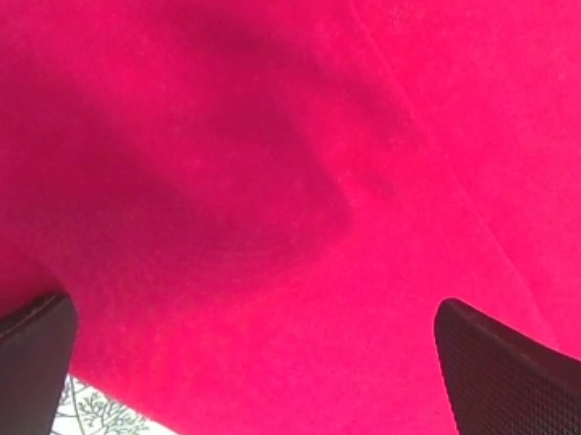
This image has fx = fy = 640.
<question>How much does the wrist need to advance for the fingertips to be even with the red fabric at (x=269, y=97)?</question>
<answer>0.031m</answer>
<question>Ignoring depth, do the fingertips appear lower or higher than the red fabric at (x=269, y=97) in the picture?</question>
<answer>Lower</answer>
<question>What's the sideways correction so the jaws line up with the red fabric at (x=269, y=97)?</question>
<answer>Right 0.005m</answer>
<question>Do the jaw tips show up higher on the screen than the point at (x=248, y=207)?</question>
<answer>No</answer>
